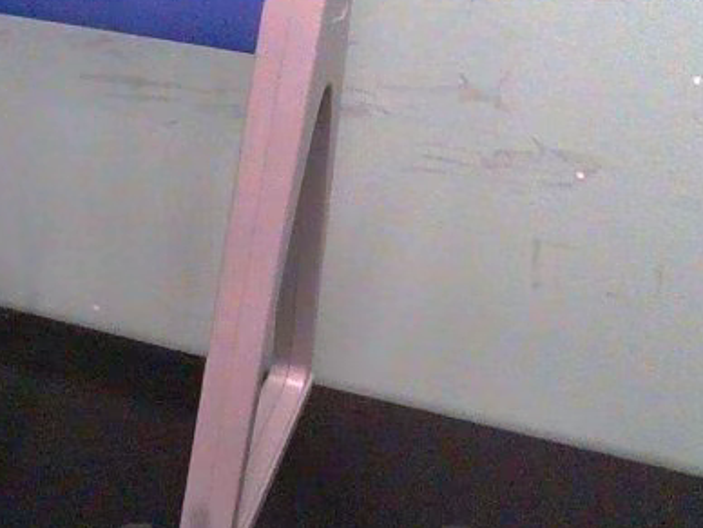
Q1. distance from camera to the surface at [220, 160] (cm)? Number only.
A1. 40.3

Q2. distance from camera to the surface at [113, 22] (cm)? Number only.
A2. 25.6

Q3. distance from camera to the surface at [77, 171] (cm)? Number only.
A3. 41.8

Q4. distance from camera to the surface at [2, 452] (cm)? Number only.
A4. 33.2

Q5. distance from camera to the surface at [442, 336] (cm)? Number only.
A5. 41.6

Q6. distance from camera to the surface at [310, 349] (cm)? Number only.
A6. 40.9

